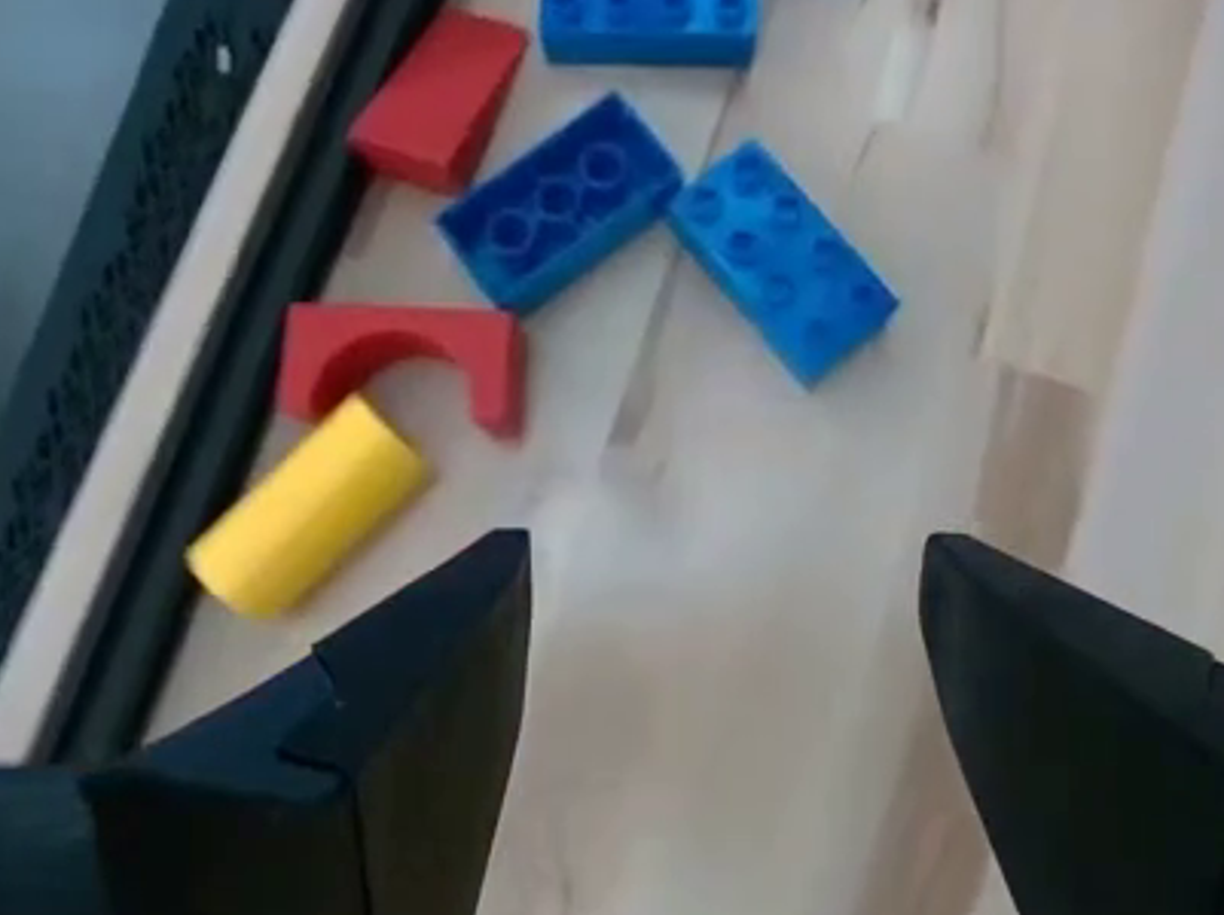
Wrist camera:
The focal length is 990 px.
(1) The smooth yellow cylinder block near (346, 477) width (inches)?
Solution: 1.1 inches
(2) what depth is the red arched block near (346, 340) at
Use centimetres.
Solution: 26.0 centimetres
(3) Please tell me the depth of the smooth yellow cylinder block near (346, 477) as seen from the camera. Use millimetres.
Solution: 256 millimetres
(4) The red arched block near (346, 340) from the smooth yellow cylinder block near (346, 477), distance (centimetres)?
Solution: 3.6 centimetres
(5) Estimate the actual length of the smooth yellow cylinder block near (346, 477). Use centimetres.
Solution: 6.1 centimetres
